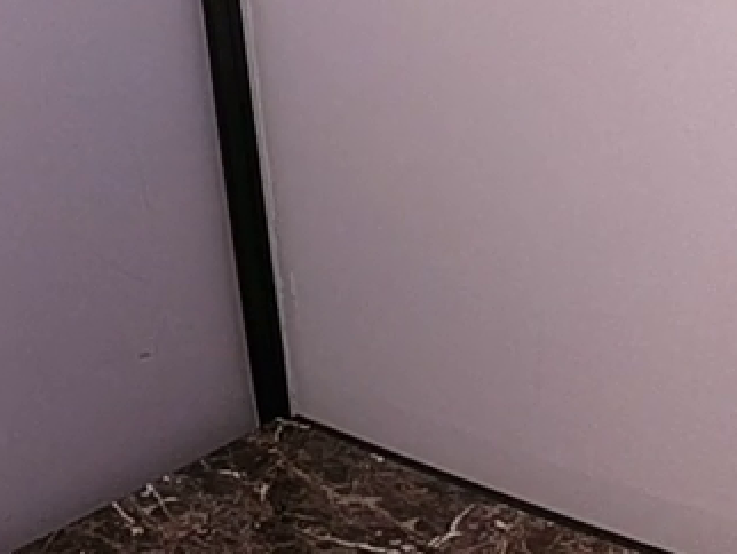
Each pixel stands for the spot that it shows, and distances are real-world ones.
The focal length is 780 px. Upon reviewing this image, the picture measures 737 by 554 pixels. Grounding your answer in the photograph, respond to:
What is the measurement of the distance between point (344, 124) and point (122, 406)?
37.1cm

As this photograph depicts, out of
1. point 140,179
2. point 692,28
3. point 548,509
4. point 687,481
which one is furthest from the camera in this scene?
point 140,179

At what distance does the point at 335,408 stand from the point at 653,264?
42.5 centimetres

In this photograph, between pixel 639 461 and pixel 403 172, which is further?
pixel 403 172

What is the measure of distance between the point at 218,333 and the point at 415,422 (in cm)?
24.7

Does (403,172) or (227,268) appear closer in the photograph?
(403,172)

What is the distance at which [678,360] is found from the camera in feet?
1.899

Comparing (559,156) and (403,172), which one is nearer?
(559,156)

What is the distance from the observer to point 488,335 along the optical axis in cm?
70.0

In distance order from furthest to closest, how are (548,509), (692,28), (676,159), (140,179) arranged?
(140,179), (548,509), (676,159), (692,28)

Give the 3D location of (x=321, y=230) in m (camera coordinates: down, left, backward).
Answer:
(-0.049, 0.049, -0.814)

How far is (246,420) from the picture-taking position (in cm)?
93.0

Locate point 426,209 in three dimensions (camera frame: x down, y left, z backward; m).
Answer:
(-0.061, -0.053, -0.711)

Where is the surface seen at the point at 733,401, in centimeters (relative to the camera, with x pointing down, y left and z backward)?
(9.5, -28.1, -55.4)

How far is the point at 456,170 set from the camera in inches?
26.57

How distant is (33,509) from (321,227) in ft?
1.372

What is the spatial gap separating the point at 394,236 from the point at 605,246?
22.0 cm

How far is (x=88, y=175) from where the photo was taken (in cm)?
72.3

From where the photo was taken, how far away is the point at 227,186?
85.4 centimetres

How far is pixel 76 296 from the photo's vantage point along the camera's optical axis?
73.2 cm

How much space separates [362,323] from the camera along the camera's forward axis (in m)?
0.808

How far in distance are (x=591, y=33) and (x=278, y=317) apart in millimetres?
496

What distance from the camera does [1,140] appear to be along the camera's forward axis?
2.124ft
